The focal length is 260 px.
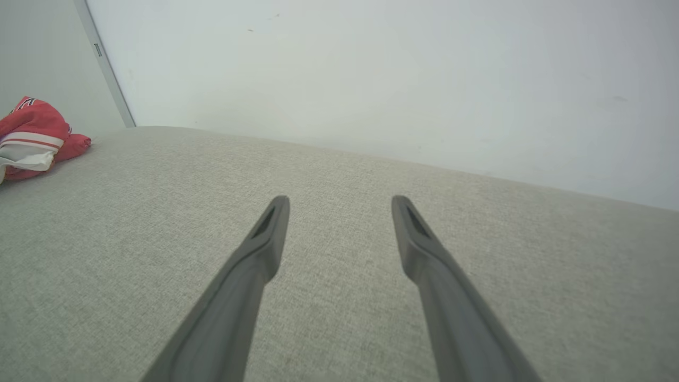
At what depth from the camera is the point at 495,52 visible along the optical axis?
0.39 metres

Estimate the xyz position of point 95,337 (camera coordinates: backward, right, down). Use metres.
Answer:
(-0.139, -0.139, 0.085)

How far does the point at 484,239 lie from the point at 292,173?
0.659 feet

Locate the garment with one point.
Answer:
(35,139)

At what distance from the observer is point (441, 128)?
0.48 meters

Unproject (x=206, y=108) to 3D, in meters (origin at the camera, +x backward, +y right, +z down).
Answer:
(-0.714, -0.368, -0.223)

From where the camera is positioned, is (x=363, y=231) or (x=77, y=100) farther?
(x=77, y=100)

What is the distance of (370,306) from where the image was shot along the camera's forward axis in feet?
0.49

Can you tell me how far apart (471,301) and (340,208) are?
0.568ft

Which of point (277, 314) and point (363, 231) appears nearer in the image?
point (277, 314)

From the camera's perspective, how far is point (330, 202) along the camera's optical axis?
0.24m

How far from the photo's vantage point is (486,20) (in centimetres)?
38.0

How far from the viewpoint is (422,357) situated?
127 mm

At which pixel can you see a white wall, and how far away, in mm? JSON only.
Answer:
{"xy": [371, 68], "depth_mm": 482}

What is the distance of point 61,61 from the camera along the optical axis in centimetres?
69.2

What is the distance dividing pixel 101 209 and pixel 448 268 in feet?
1.02

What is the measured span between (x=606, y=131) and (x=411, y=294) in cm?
45.6

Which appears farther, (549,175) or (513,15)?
(549,175)

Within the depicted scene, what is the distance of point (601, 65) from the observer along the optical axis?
1.141 feet
